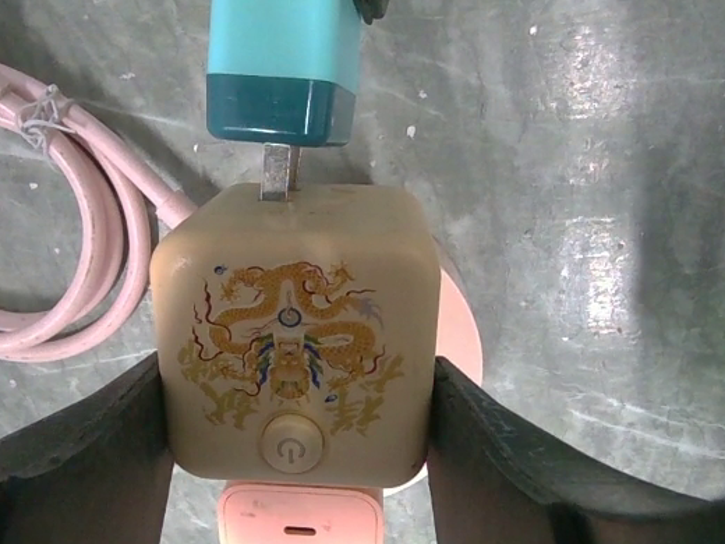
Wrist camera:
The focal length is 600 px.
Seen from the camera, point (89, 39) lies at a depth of 7.1 inches.
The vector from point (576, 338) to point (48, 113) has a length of 7.2 inches.
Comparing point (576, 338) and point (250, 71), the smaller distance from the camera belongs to point (250, 71).
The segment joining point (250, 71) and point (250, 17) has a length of 0.4 inches.
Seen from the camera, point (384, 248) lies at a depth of 4.5 inches.
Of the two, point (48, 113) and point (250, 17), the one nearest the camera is point (250, 17).
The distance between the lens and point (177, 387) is 4.7 inches.
